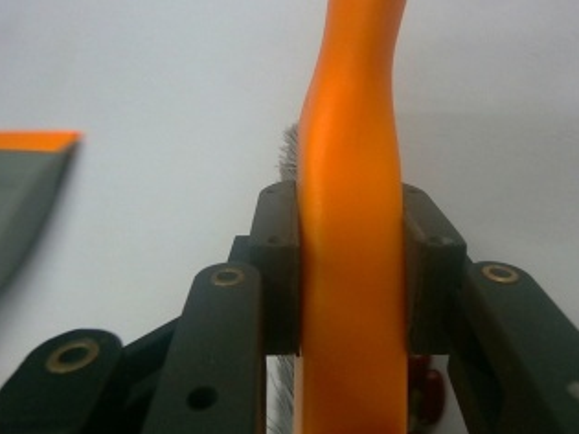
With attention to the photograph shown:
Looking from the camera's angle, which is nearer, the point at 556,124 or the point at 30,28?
the point at 556,124

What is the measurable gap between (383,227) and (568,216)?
0.074m

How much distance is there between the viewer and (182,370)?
52mm

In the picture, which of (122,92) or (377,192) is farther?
(122,92)

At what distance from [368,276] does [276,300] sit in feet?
0.062

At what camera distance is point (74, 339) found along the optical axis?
0.063 meters

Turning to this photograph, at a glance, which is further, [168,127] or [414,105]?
[168,127]

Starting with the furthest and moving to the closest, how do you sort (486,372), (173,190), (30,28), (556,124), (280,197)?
(30,28) → (173,190) → (556,124) → (280,197) → (486,372)

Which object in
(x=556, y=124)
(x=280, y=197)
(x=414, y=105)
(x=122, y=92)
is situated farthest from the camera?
(x=122, y=92)

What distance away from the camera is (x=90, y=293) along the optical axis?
0.218 m

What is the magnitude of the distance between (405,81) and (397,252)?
0.316ft

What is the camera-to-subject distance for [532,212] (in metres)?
0.120

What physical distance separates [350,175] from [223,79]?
0.502 ft

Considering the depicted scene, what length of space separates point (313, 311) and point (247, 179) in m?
0.110

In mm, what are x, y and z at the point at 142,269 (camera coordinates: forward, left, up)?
(202, 73, -26)

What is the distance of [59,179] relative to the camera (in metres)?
0.258

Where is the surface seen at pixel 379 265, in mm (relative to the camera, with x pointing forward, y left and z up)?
(80, -18, -10)

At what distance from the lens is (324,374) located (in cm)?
7.9

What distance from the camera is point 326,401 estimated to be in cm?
7.8

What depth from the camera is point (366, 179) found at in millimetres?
75

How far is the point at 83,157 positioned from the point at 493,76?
229 millimetres

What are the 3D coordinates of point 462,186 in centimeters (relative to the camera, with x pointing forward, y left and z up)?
(13.3, -5.9, 1.0)

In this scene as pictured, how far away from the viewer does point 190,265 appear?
0.613 ft
